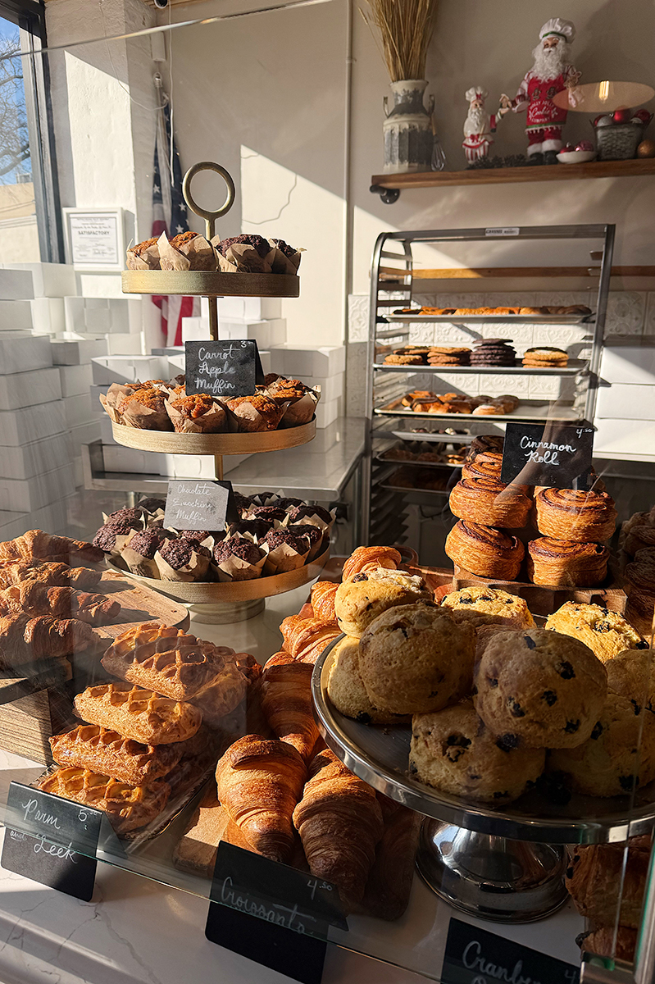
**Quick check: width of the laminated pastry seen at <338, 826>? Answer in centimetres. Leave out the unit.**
7.7

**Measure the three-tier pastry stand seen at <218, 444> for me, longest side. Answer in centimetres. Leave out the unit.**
56.1

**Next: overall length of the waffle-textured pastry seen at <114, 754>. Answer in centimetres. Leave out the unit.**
13.3

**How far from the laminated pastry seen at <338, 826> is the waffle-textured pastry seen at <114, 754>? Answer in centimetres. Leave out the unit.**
25.4

